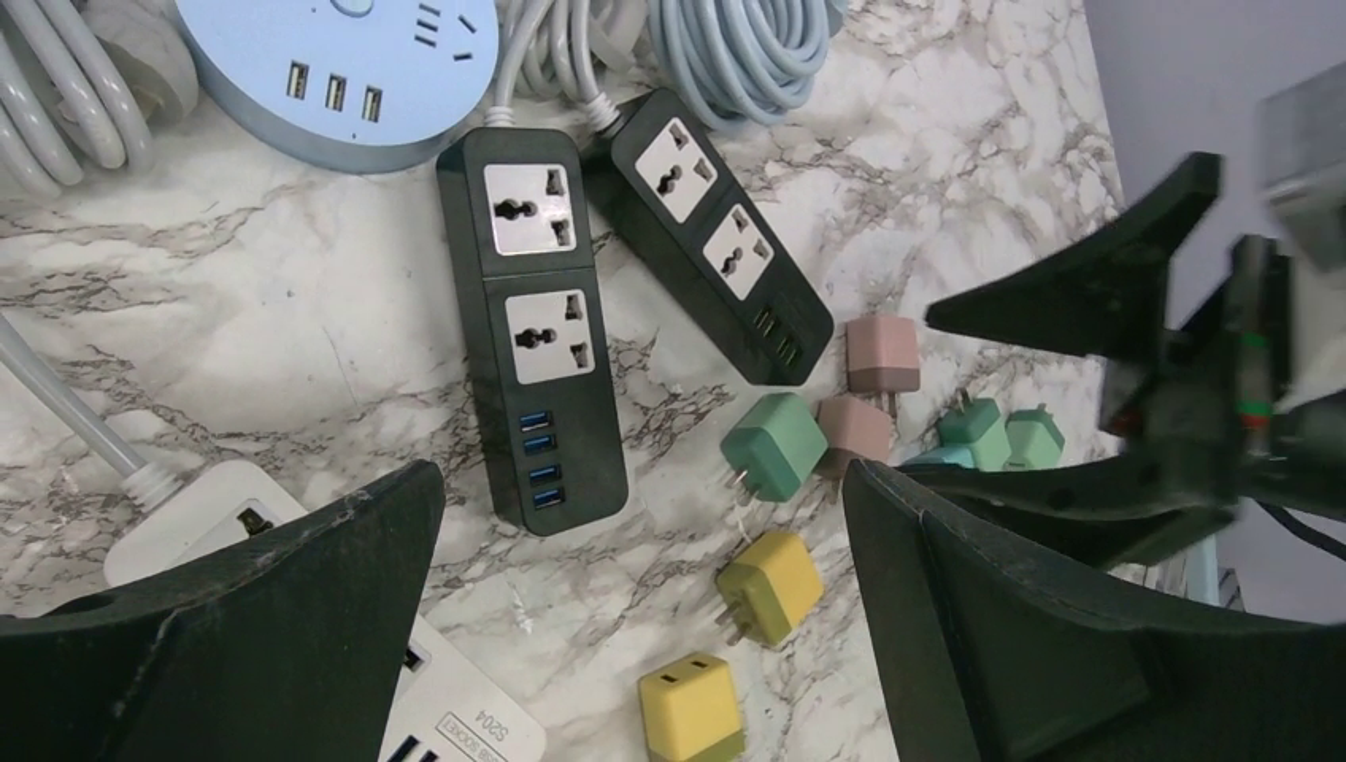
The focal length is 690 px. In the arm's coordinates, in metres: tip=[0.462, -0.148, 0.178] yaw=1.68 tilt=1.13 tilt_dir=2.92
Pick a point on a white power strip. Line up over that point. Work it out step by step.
White power strip: pixel (429, 715)
Spot straight below the gripper: (437, 486)
Offset right in the picture ≈ -0.007 m
Offset up in the picture ≈ -0.081 m
Picture right, in the arm's axes = (cos(yaw), sin(yaw)) = (cos(1.68), sin(1.68)) = (-0.109, 0.994)
Picture up, in the arm's axes = (-sin(yaw), cos(yaw)) = (-0.994, -0.109)
Move = offset right × picture right + offset up × picture up = -0.007 × (-0.109, 0.994) + (-0.081) × (-0.994, -0.109) = (0.081, 0.002) m
New position = tip + move = (0.462, -0.148) + (0.081, 0.002) = (0.543, -0.146) m
Distance to move = √(0.081² + 0.002²) = 0.081 m
Lined up to begin with (within 0.02 m)? 0.081 ≥ 0.02, so no
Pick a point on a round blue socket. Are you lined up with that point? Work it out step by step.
Round blue socket: pixel (343, 64)
Spot straight below the gripper: (437, 486)
Offset right in the picture ≈ -0.051 m
Offset up in the picture ≈ 0.146 m
Picture right, in the arm's axes = (cos(yaw), sin(yaw)) = (cos(1.68), sin(1.68)) = (-0.109, 0.994)
Picture up, in the arm's axes = (-sin(yaw), cos(yaw)) = (-0.994, -0.109)
Move = offset right × picture right + offset up × picture up = -0.051 × (-0.109, 0.994) + 0.146 × (-0.994, -0.109) = (-0.140, -0.067) m
New position = tip + move = (0.462, -0.148) + (-0.140, -0.067) = (0.322, -0.215) m
Distance to move = √((-0.140)² + (-0.067)²) = 0.155 m
Lined up (within 0.02 m)? 0.155 ≥ 0.02, so no
